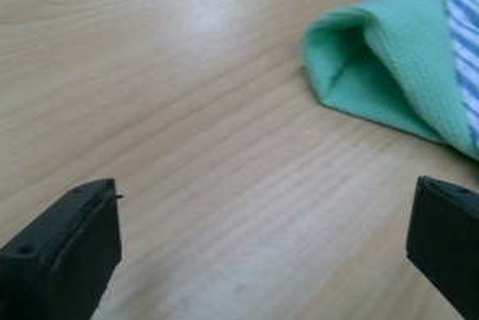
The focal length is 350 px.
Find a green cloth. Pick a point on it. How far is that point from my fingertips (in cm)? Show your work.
Where the fingertips would meet: pixel (255, 199), depth ~ 11.4 cm
Green cloth: pixel (377, 49), depth ~ 15.0 cm
Ahead = object depth - fingertip depth = 15.0 - 11.4 = 3.6 cm
Right of the fingertips ~ 5.5 cm
Down from the fingertips ~ -6.1 cm
Distance = sqrt(ahead**2 + right**2 + down**2) = sqrt(3.6**2 + 5.5**2 + (-6.1)**2) = 9.0 cm
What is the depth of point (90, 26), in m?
0.187
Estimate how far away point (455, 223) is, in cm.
7.8
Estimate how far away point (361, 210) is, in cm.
13.8
